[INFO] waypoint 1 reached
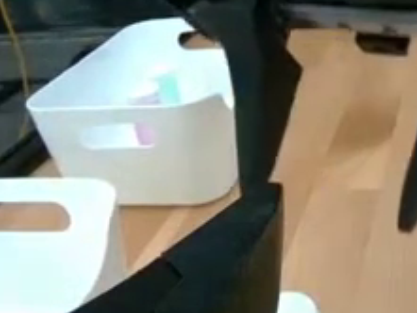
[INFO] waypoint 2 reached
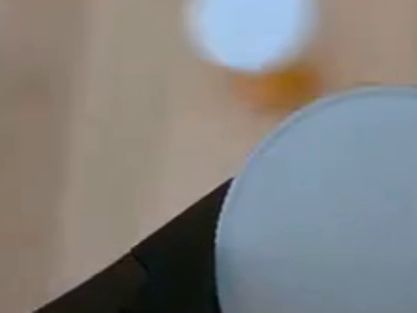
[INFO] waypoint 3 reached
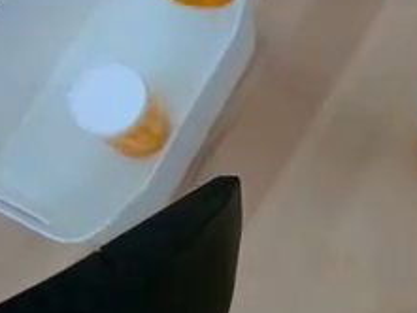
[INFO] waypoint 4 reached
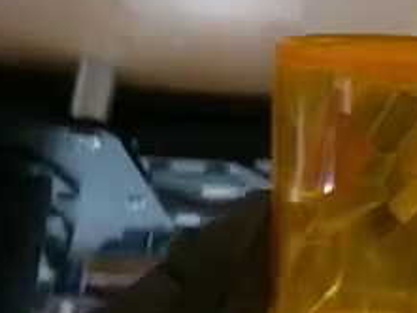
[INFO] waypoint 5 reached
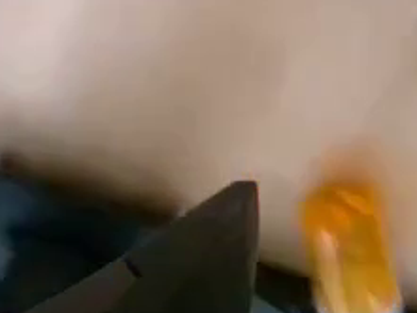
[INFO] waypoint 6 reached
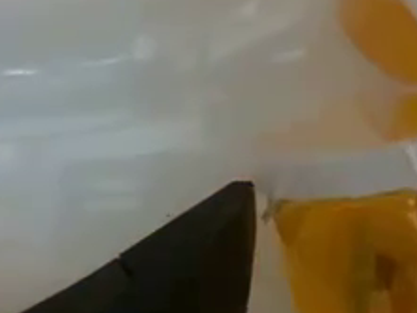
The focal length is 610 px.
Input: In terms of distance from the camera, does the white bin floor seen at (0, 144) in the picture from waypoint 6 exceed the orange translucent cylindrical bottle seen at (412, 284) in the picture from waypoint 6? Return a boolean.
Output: True
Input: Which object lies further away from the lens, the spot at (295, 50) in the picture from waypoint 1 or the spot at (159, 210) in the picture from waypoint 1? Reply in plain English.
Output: It would be the spot at (295, 50) in the picture from waypoint 1.
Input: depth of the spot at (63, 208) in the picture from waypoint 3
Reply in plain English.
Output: About 43.1 cm from the camera.
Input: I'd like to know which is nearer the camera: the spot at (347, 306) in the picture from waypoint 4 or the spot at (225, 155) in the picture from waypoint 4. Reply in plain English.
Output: The spot at (347, 306) in the picture from waypoint 4, by the look of it.
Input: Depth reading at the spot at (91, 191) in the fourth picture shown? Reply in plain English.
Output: Close to 25.4 cm.
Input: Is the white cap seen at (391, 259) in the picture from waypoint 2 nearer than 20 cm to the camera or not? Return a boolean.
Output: True
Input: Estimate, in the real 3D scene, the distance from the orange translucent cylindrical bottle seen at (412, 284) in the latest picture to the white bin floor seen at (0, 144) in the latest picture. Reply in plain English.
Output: It's about 8.5 cm.
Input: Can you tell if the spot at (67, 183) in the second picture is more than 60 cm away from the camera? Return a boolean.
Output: False
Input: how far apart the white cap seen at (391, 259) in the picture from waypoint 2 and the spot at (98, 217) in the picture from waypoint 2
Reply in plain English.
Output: That's roughly 24.0 cm.
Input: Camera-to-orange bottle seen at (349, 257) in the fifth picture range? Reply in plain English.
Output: I'd estimate 27.6 cm.
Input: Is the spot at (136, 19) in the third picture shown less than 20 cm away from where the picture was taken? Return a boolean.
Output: False
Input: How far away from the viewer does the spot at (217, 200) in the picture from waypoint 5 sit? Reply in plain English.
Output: The spot at (217, 200) in the picture from waypoint 5 sits about 9.8 cm away.
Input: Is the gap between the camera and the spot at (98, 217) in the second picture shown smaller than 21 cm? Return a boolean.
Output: False
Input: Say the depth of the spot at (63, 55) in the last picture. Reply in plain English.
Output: Depth: 13.0 cm.
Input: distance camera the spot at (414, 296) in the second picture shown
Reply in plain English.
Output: Close to 7.1 cm.
